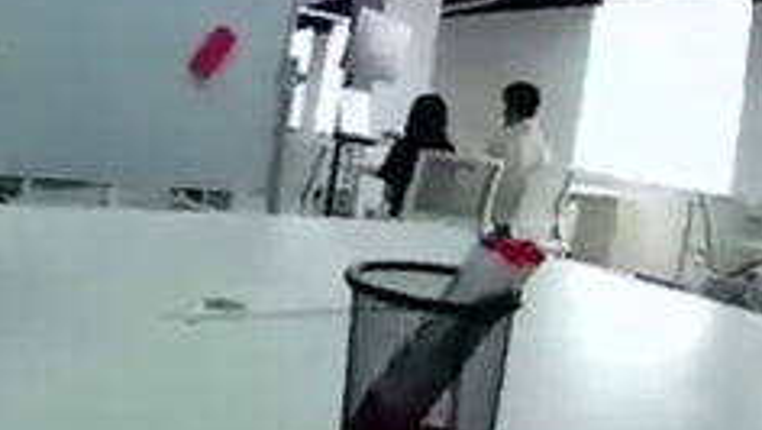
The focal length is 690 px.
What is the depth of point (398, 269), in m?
0.369
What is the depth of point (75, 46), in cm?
115.9
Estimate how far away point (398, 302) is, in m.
0.301
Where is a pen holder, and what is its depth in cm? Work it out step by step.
Pixel: (424, 370)
Endpoints: (347, 375), (502, 384)
Apparent span = √((502 - 347)² + (384 - 375)²) = 155 px
Real span ≈ 7.4 cm
Distance from the camera = focal length × real span / apparent span = 690 × 7.4 / 155 = 32.9 cm
